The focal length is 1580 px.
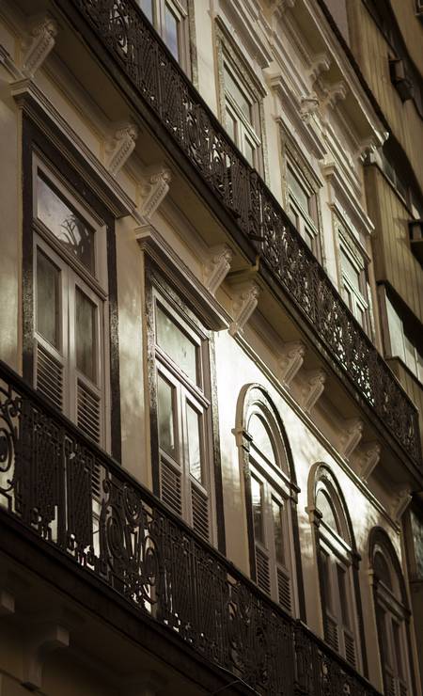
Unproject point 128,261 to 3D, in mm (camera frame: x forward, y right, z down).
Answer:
(14102, -742, -767)

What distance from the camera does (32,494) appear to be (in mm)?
10352

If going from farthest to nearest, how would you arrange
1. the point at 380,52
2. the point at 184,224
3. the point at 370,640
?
the point at 380,52, the point at 370,640, the point at 184,224

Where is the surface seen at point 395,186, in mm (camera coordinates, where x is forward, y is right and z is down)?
(25969, 3018, -2647)

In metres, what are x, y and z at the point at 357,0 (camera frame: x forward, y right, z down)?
(25.56, 2.36, -5.61)

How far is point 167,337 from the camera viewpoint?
14.8m

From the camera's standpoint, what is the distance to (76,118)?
1383cm

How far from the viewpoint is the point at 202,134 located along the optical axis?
16.1 m

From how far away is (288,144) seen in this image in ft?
67.8

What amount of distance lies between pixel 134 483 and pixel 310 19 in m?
11.4

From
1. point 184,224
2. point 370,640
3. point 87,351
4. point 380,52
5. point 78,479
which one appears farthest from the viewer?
point 380,52

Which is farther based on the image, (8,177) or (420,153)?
(420,153)

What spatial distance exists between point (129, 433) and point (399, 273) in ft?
39.8

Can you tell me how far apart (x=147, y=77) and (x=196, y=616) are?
5.37 m

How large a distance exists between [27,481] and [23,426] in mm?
412

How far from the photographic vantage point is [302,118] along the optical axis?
21.5 metres

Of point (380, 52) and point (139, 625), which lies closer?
point (139, 625)

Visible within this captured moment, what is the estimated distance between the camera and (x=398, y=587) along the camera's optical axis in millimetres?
20781

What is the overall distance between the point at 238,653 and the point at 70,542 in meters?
2.95

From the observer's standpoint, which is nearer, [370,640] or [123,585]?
[123,585]

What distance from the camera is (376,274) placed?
23828mm

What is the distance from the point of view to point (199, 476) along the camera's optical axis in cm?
1481

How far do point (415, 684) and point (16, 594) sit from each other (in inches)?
425
